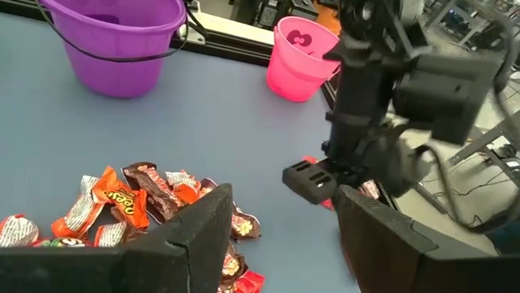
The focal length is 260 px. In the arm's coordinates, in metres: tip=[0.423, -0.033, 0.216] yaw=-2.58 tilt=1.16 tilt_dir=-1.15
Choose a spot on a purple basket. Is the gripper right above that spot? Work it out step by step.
Purple basket: at (118, 41)
Spot straight below the gripper: below the picture
Offset right in the picture ≈ -0.158 m
Offset up in the picture ≈ 0.232 m
Picture right, in the arm's axes = (cos(yaw), sin(yaw)) = (cos(-2.58), sin(-2.58)) = (-0.846, -0.533)
Picture up, in the arm's axes = (-sin(yaw), cos(yaw)) = (0.533, -0.846)
Move = offset right × picture right + offset up × picture up = -0.158 × (-0.846, -0.533) + 0.232 × (0.533, -0.846) = (0.257, -0.112) m
New position = tip + move = (0.423, -0.033) + (0.257, -0.112) = (0.680, -0.145) m
Length of the move = √(0.257² + (-0.112)²) = 0.280 m
Lined up (within 0.02 m)? 0.280 ≥ 0.02, so no
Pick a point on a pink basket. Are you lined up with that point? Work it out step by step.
Pink basket: at (302, 57)
Spot straight below the gripper: below the picture
Offset right in the picture ≈ 0.093 m
Offset up in the picture ≈ 0.371 m
Picture right, in the arm's axes = (cos(yaw), sin(yaw)) = (cos(-2.58), sin(-2.58)) = (-0.846, -0.533)
Picture up, in the arm's axes = (-sin(yaw), cos(yaw)) = (0.533, -0.846)
Move = offset right × picture right + offset up × picture up = 0.093 × (-0.846, -0.533) + 0.371 × (0.533, -0.846) = (0.119, -0.363) m
New position = tip + move = (0.423, -0.033) + (0.119, -0.363) = (0.542, -0.396) m
Length of the move = √(0.119² + (-0.363)²) = 0.382 m
Lined up (within 0.02 m)? 0.382 ≥ 0.02, so no
